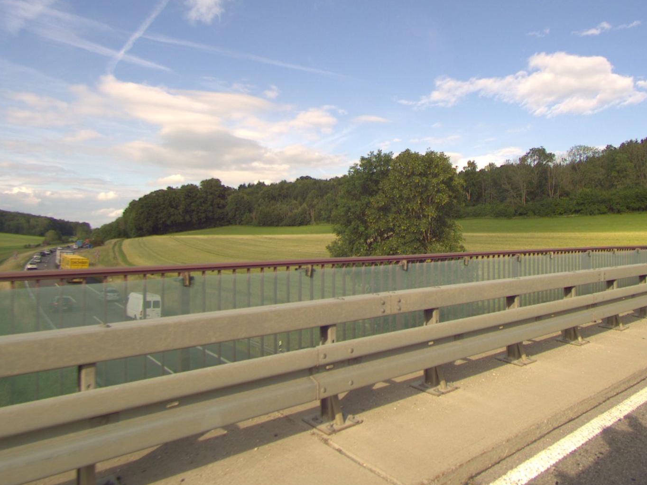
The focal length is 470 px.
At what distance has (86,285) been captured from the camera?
244ft

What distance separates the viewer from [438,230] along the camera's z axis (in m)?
34.9

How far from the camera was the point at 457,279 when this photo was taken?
5.66 m

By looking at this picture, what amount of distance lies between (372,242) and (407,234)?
4590 mm

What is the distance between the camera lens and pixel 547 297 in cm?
705

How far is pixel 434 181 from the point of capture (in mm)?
31097

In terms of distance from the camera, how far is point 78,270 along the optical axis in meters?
75.4

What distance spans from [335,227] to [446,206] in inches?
371

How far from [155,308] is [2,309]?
654 inches

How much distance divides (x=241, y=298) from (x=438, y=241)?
79.1 ft

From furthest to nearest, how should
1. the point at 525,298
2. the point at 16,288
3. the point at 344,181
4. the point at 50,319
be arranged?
the point at 16,288
the point at 50,319
the point at 344,181
the point at 525,298

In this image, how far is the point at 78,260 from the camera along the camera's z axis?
75379 millimetres

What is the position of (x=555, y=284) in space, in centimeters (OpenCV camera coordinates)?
(262, 45, 522)

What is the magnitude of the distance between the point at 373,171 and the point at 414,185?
13.2ft

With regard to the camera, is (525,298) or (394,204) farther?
(394,204)

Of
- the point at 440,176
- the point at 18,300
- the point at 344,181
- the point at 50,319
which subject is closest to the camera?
the point at 440,176

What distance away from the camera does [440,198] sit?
1225 inches

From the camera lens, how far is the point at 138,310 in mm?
42398

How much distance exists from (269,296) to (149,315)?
638 inches

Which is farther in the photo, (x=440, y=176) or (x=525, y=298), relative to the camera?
(x=440, y=176)

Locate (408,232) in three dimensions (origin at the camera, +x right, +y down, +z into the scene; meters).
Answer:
(5.77, -0.68, 31.68)

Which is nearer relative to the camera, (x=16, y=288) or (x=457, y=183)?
(x=457, y=183)

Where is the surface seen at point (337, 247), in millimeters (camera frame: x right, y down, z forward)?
(1188, 381, 37128)
